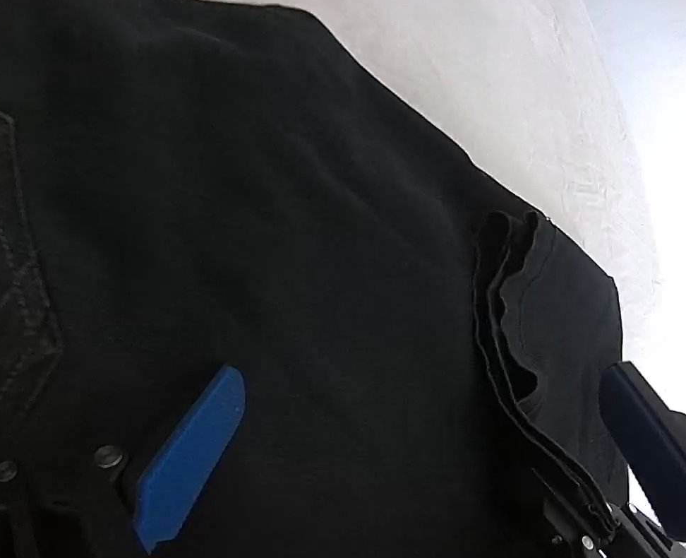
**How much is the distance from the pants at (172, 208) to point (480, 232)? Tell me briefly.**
The estimated distance from point (480, 232) to the pants at (172, 208) is 147 mm.

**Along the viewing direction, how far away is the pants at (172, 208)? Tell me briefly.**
Along the camera's viewing axis, the pants at (172, 208) is 123 mm out.

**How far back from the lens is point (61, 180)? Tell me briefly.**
From the viewpoint of this photo, point (61, 180) is 104 mm away.

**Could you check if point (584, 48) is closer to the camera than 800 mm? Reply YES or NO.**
YES

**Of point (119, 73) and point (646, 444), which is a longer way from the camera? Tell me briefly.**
As for point (119, 73) and point (646, 444), the farther away is point (119, 73).

